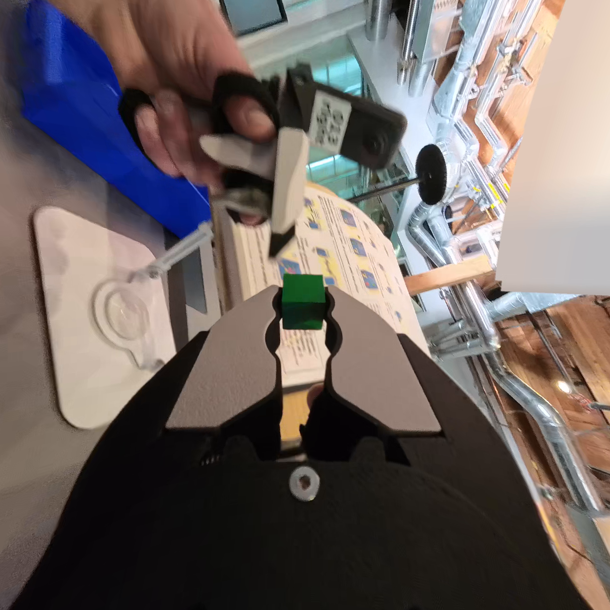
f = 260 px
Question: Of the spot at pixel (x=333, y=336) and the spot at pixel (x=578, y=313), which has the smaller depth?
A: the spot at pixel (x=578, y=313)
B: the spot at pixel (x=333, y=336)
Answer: B

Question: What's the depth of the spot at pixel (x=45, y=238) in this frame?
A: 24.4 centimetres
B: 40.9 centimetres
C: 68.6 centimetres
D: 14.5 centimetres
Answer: A

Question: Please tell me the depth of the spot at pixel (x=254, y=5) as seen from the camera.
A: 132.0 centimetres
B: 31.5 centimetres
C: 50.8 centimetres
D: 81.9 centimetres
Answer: A

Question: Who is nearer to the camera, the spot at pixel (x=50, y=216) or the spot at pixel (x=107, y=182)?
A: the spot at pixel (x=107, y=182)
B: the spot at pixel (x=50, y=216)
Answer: B

